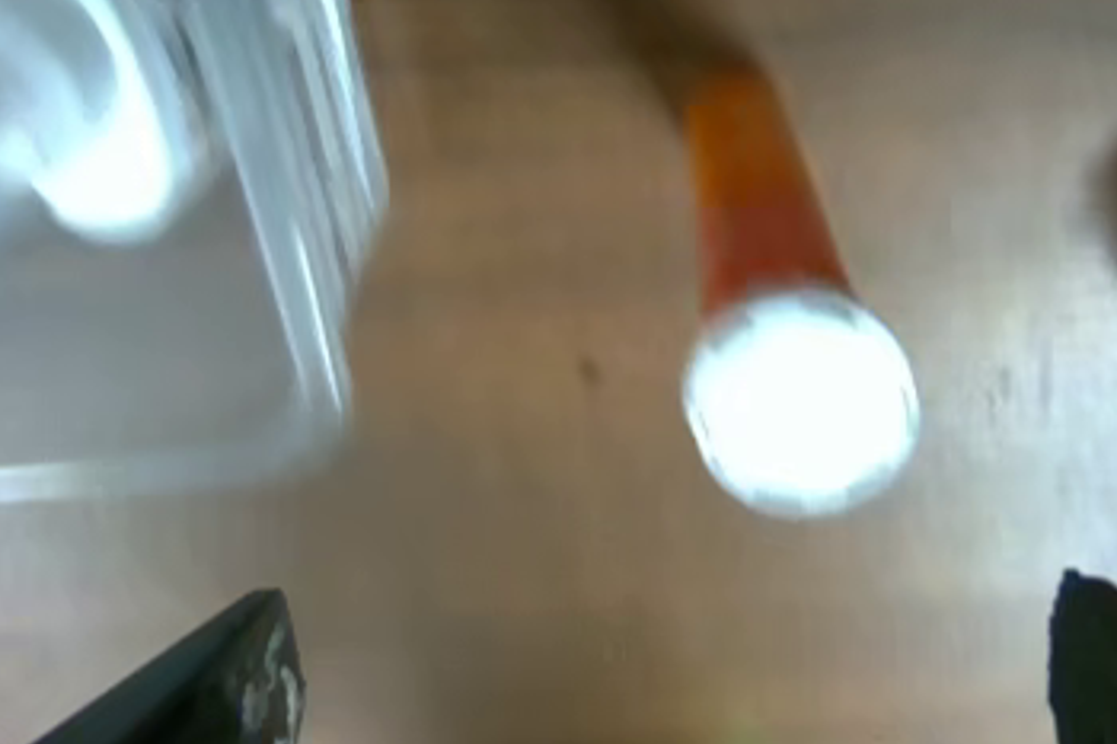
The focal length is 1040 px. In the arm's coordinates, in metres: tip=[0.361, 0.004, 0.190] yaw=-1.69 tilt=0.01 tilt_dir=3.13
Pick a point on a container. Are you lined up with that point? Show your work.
Container: pixel (110, 368)
Going straight down, the gripper lands at: (640, 78)
Gap right in the picture: about -0.163 m
Gap up in the picture: about -0.094 m
Picture right, in the arm's axes = (cos(yaw), sin(yaw)) = (cos(-1.69), sin(-1.69)) = (-0.119, -0.993)
Picture up, in the arm's axes = (-sin(yaw), cos(yaw)) = (0.993, -0.119)
Move = gap right * picture right + gap up * picture up = -0.163 * (-0.119, -0.993) + (-0.094) * (0.993, -0.119) = (-0.074, 0.173) m
Target = tip + move = (0.361, 0.004) + (-0.074, 0.173) = (0.287, 0.177) m
Distance to move = sqrt((-0.074)^2 + 0.173^2) = 0.188 m
Lined up (within 0.02 m)? 0.188 >= 0.02, so no
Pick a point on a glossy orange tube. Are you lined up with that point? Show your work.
Glossy orange tube: pixel (767, 250)
Going straight down, the gripper lands at: (640, 78)
Gap right in the picture: about 0.022 m
Gap up in the picture: about 0.000 m
Picture right, in the arm's axes = (cos(yaw), sin(yaw)) = (cos(-1.69), sin(-1.69)) = (-0.119, -0.993)
Picture up, in the arm's axes = (-sin(yaw), cos(yaw)) = (0.993, -0.119)
Move = gap right * picture right + gap up * picture up = 0.022 * (-0.119, -0.993) + 0.000 * (0.993, -0.119) = (-0.003, -0.022) m
Target = tip + move = (0.361, 0.004) + (-0.003, -0.022) = (0.358, -0.018) m
Distance to move = sqrt((-0.003)^2 + (-0.022)^2) = 0.022 m
Lined up (within 0.02 m)? 0.022 >= 0.02, so no
